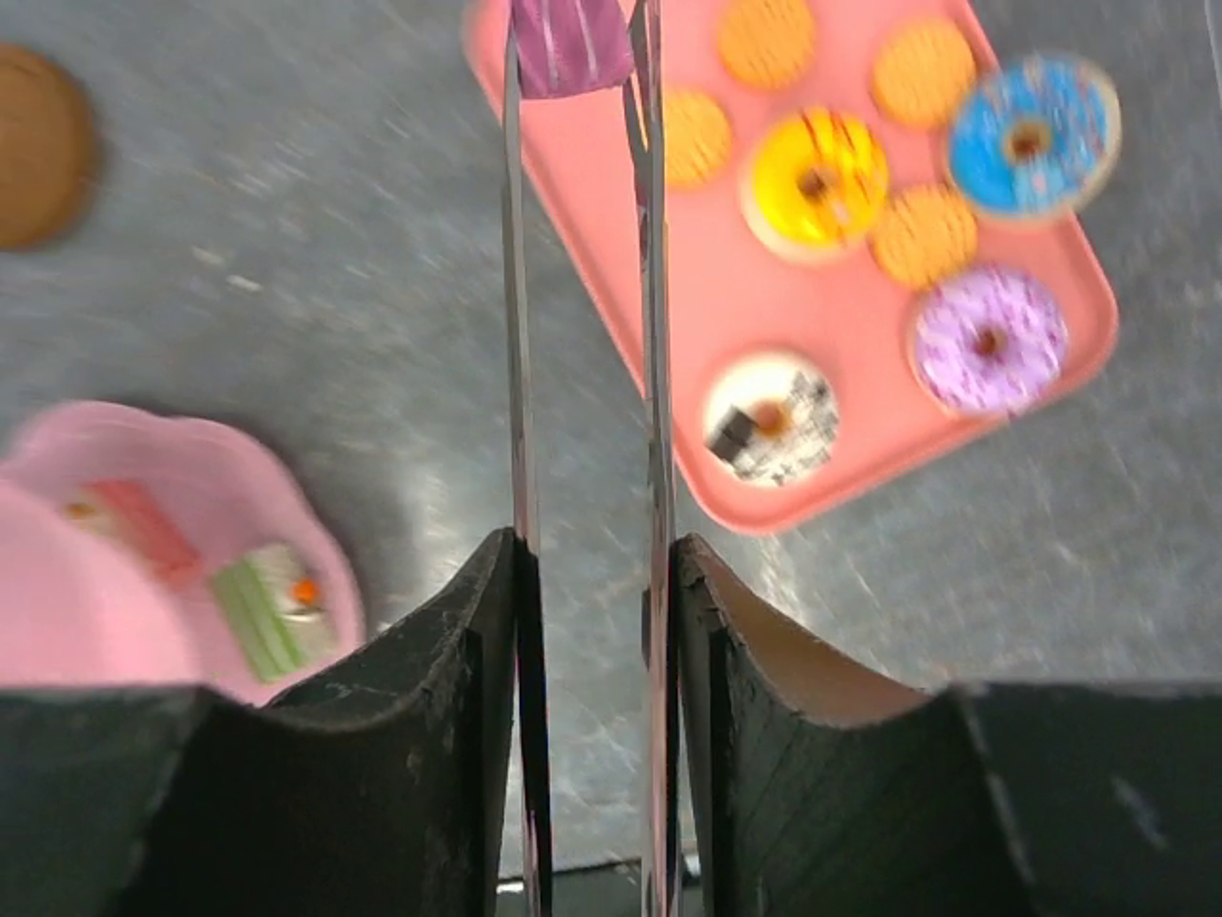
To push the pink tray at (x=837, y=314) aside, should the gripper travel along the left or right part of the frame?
right
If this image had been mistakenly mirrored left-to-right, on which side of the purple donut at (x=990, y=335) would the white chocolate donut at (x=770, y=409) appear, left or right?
right
